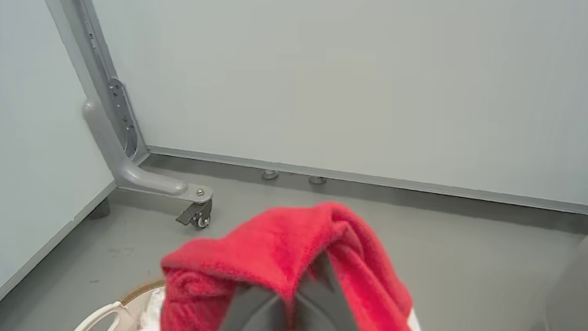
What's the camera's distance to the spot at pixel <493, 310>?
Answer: 57.7 centimeters.
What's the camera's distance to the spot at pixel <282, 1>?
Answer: 60.6 centimeters.
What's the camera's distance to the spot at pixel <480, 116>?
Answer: 61.4 centimeters.
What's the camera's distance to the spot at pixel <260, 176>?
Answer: 89.5 centimeters.
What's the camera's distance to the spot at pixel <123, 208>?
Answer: 82.8 centimeters.
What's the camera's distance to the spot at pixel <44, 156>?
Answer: 60.8 centimeters.
